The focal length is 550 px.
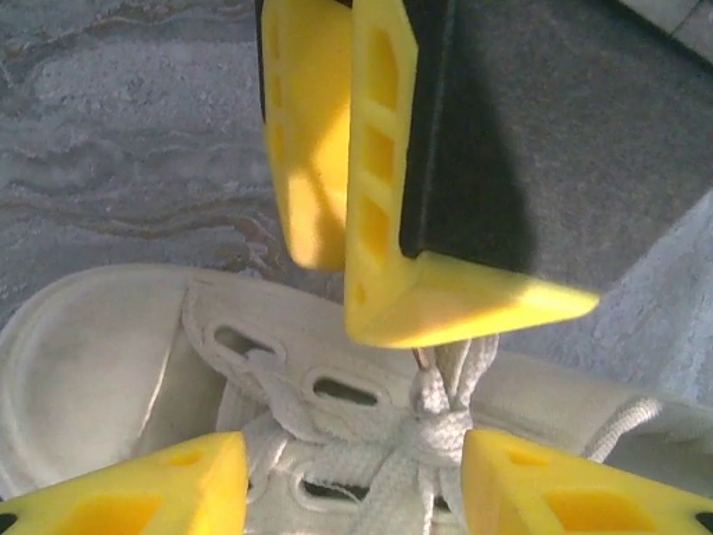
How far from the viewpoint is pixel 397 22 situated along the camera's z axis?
0.215ft

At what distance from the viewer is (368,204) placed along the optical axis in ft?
0.27

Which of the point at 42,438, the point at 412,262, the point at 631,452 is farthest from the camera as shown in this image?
the point at 631,452

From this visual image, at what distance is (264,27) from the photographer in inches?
4.74

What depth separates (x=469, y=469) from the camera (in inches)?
3.54

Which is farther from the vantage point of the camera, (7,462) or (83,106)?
(83,106)

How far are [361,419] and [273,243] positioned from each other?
0.10 m

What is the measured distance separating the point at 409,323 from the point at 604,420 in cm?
7.9

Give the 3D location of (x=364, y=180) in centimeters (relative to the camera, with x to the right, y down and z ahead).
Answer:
(0.1, -1.3, 8.2)

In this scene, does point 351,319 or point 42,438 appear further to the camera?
point 42,438

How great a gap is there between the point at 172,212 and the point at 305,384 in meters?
0.11

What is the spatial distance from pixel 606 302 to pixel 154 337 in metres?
0.19

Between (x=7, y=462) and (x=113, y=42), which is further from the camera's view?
(x=113, y=42)

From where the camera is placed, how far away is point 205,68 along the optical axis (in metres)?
0.25

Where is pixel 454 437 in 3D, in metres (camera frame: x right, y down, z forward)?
(0.020, 0.035, 0.114)

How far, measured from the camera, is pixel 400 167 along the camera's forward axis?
0.07m

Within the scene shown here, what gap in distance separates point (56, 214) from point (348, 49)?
0.15 meters

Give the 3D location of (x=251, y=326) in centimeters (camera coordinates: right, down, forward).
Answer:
(-2.9, 1.7, 15.3)

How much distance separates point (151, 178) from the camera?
8.76 inches

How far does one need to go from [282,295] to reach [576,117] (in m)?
0.12

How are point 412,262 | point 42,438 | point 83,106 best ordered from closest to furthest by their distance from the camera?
point 412,262
point 42,438
point 83,106

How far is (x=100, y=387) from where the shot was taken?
13.8 centimetres

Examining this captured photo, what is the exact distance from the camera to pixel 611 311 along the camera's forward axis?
0.24m
